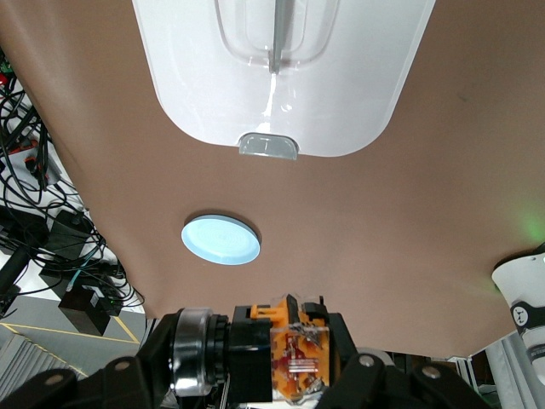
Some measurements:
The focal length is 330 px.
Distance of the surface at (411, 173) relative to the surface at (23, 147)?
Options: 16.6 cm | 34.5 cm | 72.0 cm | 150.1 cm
72.0 cm
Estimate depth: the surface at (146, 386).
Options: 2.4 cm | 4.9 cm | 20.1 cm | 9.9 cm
9.9 cm
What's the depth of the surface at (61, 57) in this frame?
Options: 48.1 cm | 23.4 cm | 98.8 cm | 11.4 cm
48.1 cm
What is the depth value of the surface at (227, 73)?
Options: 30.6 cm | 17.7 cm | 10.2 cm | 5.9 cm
30.6 cm
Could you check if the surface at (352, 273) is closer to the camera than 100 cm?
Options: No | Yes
Yes
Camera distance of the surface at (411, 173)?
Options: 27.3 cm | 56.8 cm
56.8 cm
